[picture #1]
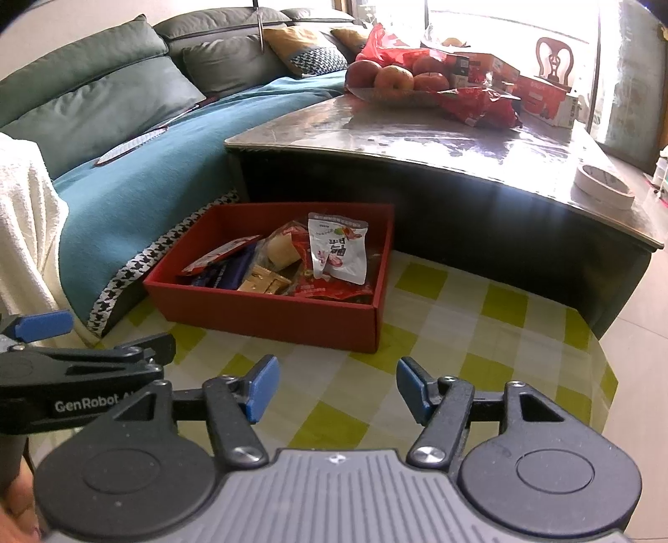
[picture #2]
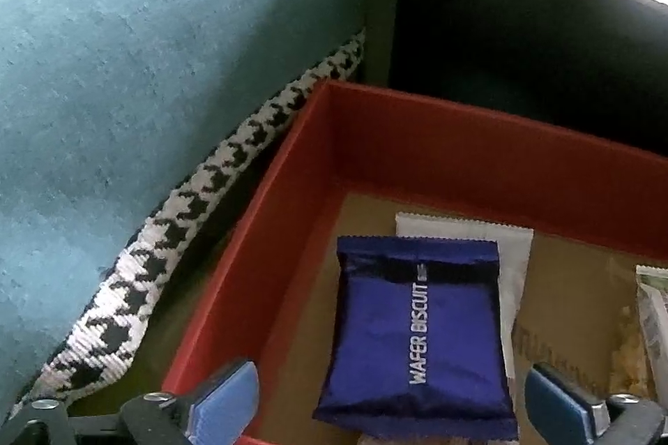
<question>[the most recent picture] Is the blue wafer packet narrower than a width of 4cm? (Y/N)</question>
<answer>N</answer>
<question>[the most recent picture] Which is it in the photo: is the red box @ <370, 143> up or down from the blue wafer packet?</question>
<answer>up</answer>
